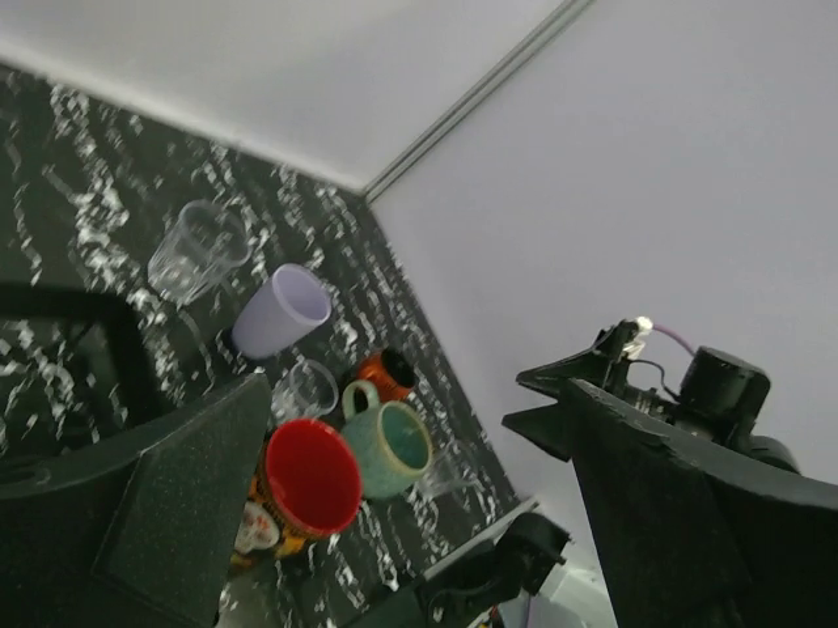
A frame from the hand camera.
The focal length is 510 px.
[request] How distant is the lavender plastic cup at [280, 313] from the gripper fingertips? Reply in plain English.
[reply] The lavender plastic cup at [280, 313] sits 43.0 centimetres from the gripper's fingertips.
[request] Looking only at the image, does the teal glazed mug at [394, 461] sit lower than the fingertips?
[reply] Yes.
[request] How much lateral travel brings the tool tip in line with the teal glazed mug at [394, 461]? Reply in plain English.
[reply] To line the gripper up with the teal glazed mug at [394, 461], it needs to move 2.9 centimetres to the left.
